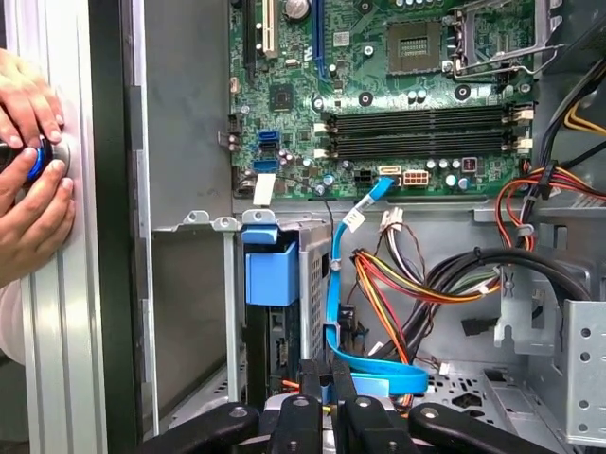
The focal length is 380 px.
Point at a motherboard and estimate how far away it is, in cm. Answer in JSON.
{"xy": [354, 92], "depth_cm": 31.0}
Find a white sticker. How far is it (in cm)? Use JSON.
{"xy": [266, 180], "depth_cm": 27.2}
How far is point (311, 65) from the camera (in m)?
0.316
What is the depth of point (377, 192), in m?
0.262
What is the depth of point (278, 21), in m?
0.319
